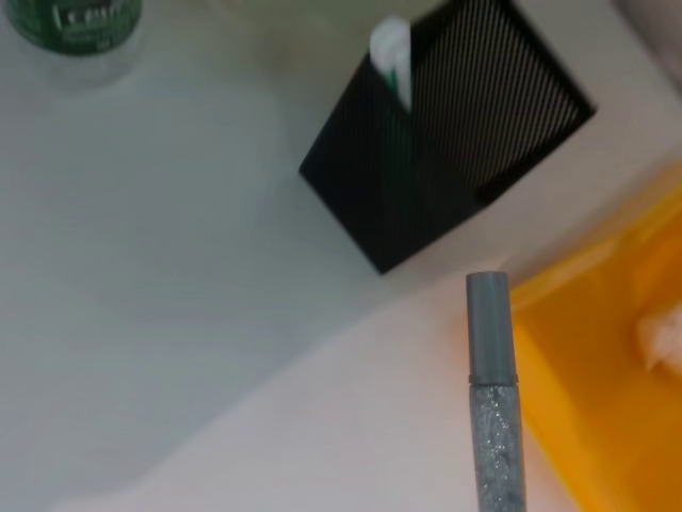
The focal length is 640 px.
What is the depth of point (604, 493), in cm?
29.5
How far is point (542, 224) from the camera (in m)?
0.37
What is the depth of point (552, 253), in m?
0.37
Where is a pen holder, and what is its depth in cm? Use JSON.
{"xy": [448, 139], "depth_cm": 33.8}
